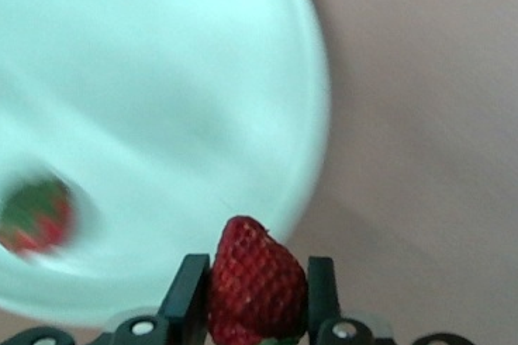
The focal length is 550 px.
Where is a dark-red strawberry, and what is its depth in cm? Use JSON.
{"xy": [35, 216], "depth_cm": 21.5}
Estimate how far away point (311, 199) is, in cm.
23.0
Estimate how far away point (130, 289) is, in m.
0.229
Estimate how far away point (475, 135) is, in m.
0.217
